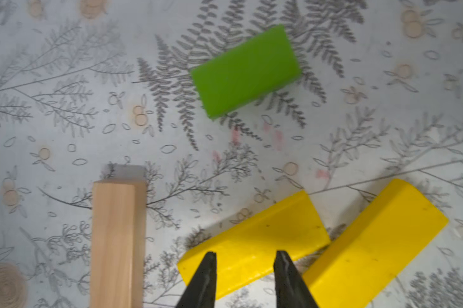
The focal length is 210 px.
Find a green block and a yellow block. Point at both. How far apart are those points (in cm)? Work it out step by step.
Green block: at (258, 67), depth ≈ 12.6 cm
Yellow block: at (401, 221), depth ≈ 12.0 cm
Difference in the image plane ≈ 11.6 cm
Depth difference = 12.6 - 12.0 = 0.6 cm
Distance = √(difference in the image plane² + depth difference²) = √(11.6² + 0.6²) = 11.6 cm
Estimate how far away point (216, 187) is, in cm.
14.6
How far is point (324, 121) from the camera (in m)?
0.138
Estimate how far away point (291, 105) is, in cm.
14.0
